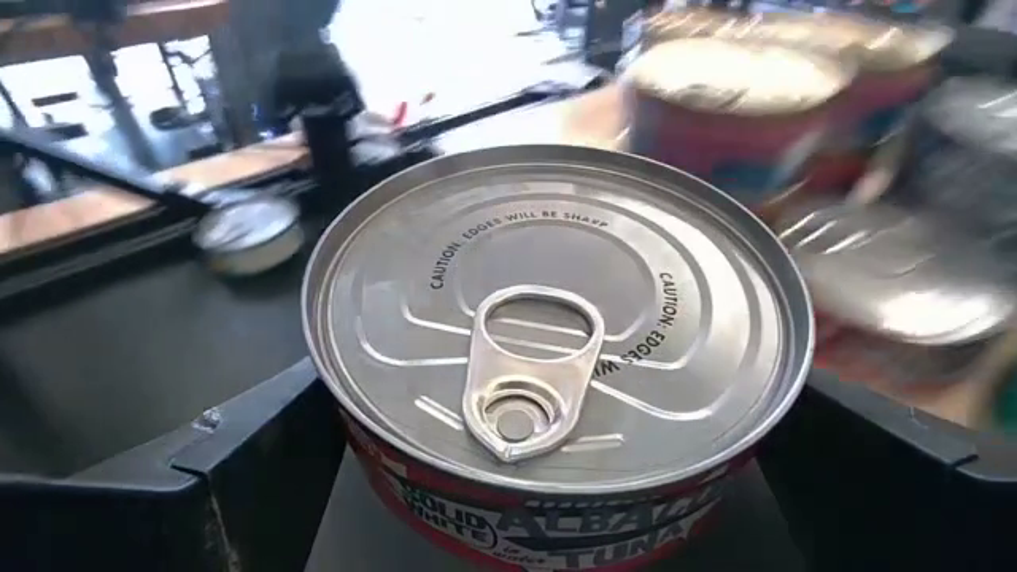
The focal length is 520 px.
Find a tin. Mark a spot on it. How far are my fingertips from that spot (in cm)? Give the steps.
Where the fingertips would meet: pixel (558, 375), depth ~ 10.9 cm
Tin: pixel (560, 309), depth ~ 9.1 cm
Ahead = object depth - fingertip depth = 9.1 - 10.9 = -1.8 cm
Right of the fingertips ~ -0.1 cm
Down from the fingertips ~ -1.5 cm
Total distance = sqrt(ahead**2 + right**2 + down**2) = sqrt((-1.8)**2 + (-0.1)**2 + (-1.5)**2) = 2.3 cm
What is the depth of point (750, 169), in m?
0.208
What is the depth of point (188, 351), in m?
0.415
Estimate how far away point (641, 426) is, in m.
0.076
